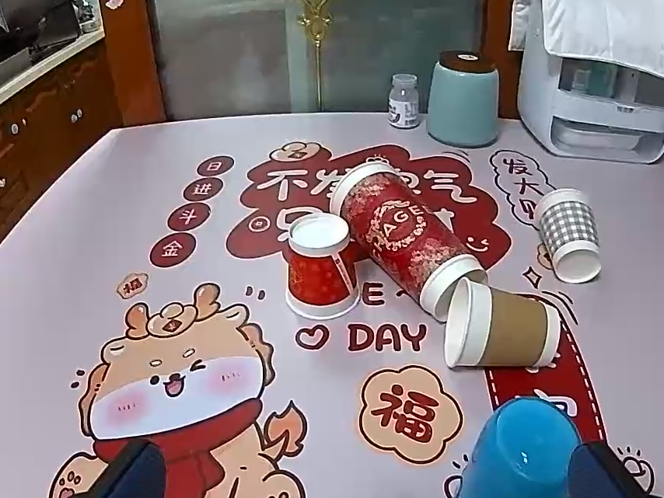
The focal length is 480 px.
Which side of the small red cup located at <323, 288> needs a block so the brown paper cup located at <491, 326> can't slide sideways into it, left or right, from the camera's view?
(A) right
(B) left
A

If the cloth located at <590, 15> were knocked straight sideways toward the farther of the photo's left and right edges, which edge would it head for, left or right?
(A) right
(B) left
B

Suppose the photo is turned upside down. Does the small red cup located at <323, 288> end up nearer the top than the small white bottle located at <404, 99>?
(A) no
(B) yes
B

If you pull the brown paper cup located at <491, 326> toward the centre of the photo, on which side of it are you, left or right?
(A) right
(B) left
B

